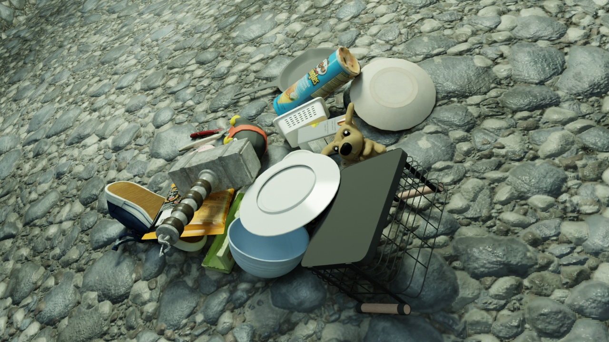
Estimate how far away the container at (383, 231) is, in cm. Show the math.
Opposite edges: (416, 160), (342, 292)
True size across the view: about 24.9 cm
Size in the image = sqrt((416 - 342)^2 + (292 - 160)^2) = 151 px
Focal length: about 440 px
Depth = focal length * true size / size in the image = 440 * 24.9 / 151 = 72.6 cm
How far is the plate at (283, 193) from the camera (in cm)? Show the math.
Opposite edges: (244, 227), (335, 162)
True size across the view: about 20.9 cm
Size in the image = sqrt((335 - 244)^2 + (227 - 162)^2) = 112 px
Depth = focal length * true size / size in the image = 440 * 20.9 / 112 = 82.1 cm
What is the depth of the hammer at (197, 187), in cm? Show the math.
Opposite edges: (155, 232), (253, 150)
True size across the view: about 24.2 cm
Size in the image = sqrt((253 - 155)^2 + (232 - 150)^2) = 128 px
Depth = focal length * true size / size in the image = 440 * 24.2 / 128 = 83.2 cm
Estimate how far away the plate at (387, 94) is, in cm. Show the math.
Opposite edges: (349, 94), (436, 94)
True size across the view: about 19.1 cm
Size in the image = 436 - 349 = 87 px
Depth = focal length * true size / size in the image = 440 * 19.1 / 87 = 96.6 cm
